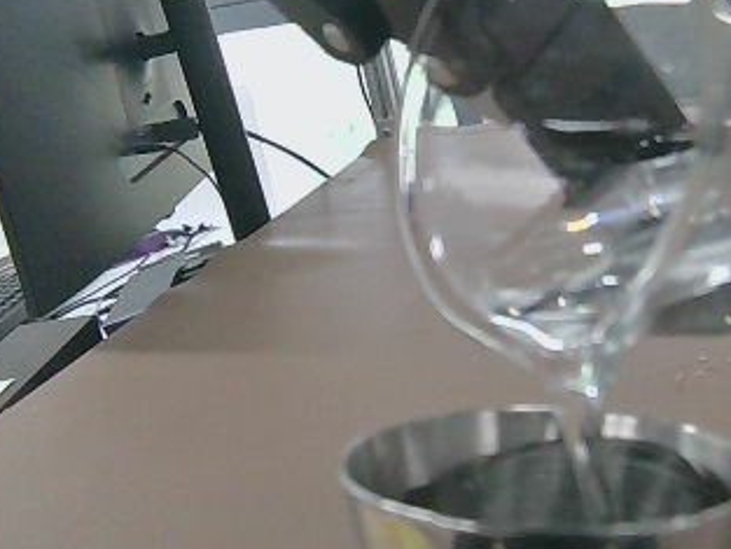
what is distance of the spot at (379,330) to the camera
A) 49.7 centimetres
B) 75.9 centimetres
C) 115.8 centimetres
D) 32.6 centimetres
B
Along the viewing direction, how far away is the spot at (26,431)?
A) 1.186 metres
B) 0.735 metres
B
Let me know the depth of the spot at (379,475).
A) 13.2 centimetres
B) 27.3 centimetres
A
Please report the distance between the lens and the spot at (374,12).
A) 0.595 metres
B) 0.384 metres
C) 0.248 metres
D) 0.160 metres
D
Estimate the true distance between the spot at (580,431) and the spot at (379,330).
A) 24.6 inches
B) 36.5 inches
A
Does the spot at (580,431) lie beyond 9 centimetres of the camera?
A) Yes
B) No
A
